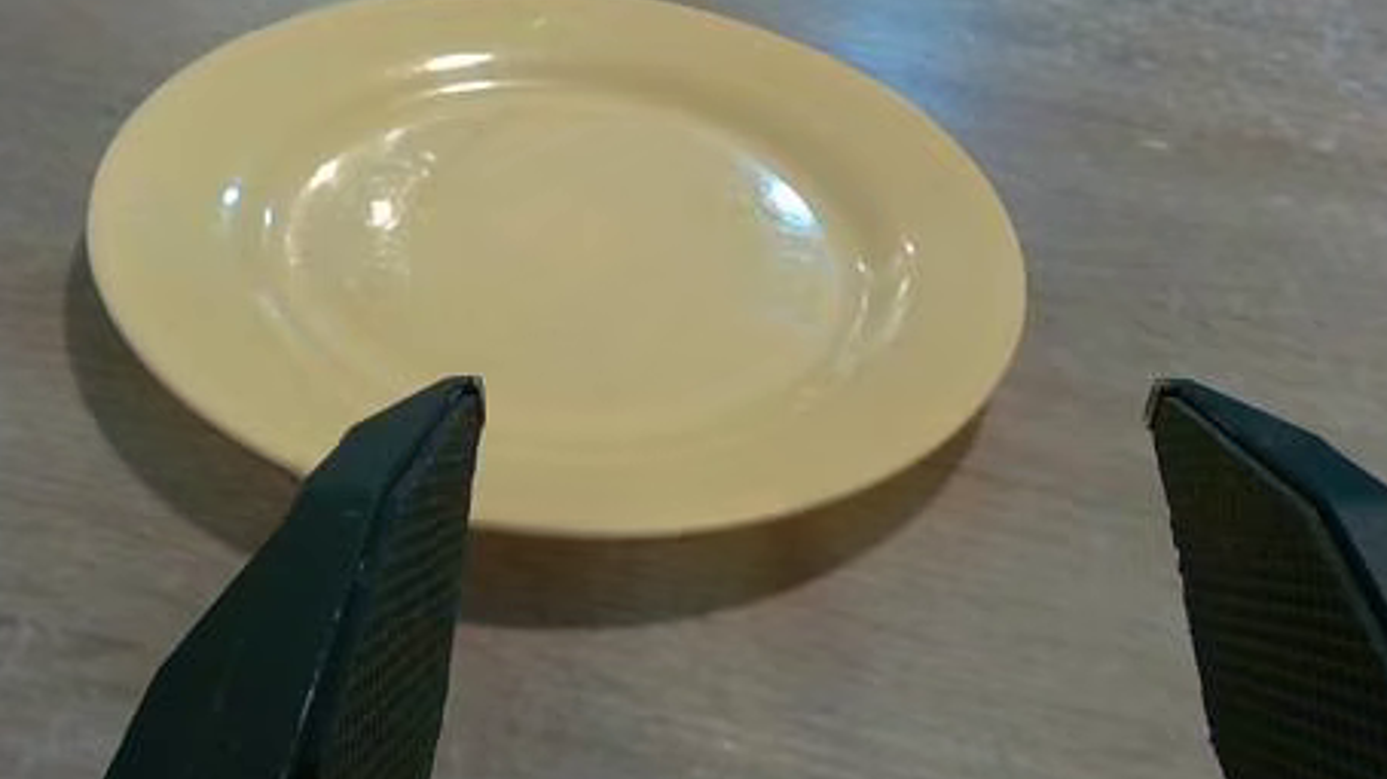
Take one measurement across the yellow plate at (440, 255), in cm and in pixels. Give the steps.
True size ≈ 19.2 cm
Opposite edges: (88, 238), (1025, 285)
Size in pixels = √((1025 - 88)² + (285 - 238)²) = 938 px
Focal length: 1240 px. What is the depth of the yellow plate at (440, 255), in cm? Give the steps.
Distance = focal length · true size / size in pixels = 1240 · 19.2 / 938 = 25.4 cm
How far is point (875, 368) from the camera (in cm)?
23.9
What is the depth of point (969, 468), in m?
0.251
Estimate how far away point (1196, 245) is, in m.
0.338
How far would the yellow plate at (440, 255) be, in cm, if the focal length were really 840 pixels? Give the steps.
Distance = focal length · true size / size in pixels = 840 · 19.2 / 938 = 17.2 cm
